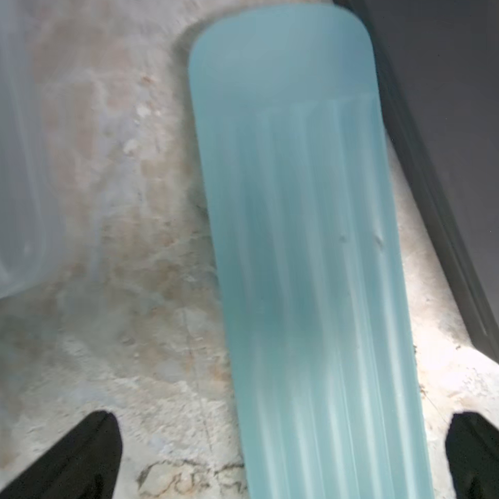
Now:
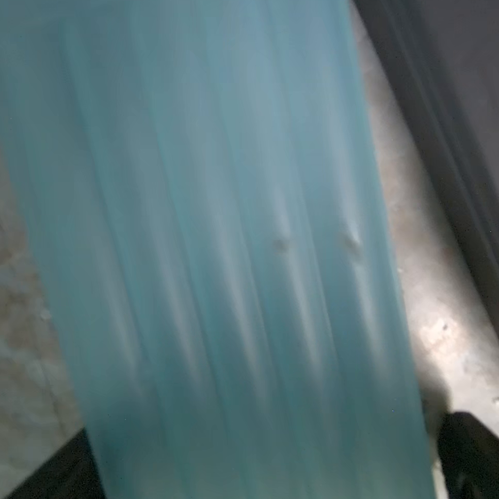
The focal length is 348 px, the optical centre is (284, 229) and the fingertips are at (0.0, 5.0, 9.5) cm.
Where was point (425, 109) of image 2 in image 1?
[421, 176]
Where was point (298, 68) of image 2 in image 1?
[360, 151]
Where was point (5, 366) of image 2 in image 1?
[160, 310]
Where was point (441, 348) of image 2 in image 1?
[425, 312]
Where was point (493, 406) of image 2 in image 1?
[456, 352]
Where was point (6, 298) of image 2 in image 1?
[166, 267]
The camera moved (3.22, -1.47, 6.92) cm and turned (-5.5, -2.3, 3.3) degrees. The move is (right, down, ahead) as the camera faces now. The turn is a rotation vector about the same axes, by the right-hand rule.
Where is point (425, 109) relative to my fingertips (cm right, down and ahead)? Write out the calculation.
Same point in image 1: (421, 176)
Lens distortion: small
With the camera's turn undone = (421, 176) rotated by (5.5, 2.3, -3.3) degrees = (436, 131)
Disparity in y = 131 − 109 = 22 px
Pixels from centre = 131 − 229 = -98 px
Depth = (focal length × move down − pixels from centre × move ahead) ÷ disparity = (348 × (-1.47) − (-98) × 6.92) ÷ 22 = (-511.56 − (-678.16)) ÷ 22 = 166.6 ÷ 22 = 7.6 cm
Right of the camera ≈ 3.1 cm
Down from the camera ≈ -2.4 cm
From the fingertips = (right, down, depth) − fingertips = (3.1, -2.4, 7.6) − (0.0, 5.0, 9.5) = (3.1, -7.4, -1.9) cm
Between the fingers? no
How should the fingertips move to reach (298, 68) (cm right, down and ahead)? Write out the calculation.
Same point in image 1: (360, 151)
Lens distortion: small
With the camera's turn undone = (360, 151) rotated by (5.5, 2.3, -3.3) degrees = (371, 109)
Disparity in x = 371 − 298 = 73 px
Pixels from centre = 371 − 284 = 87 px
Depth = (focal length × move right − pixels from centre × move ahead) ÷ disparity = (348 × 3.22 − 87 × 6.92) ÷ 73 = (1120.56 − 602.04) ÷ 73 = 518.52 ÷ 73 = 7.1 cm
Right of the camera ≈ 0.3 cm
Down from the camera ≈ -3.1 cm
From the fingertips = (right, down, depth) − fingertips = (0.3, -3.1, 7.1) − (0.0, 5.0, 9.5) = (0.3, -8.1, -2.4) cm
Between the fingers? no
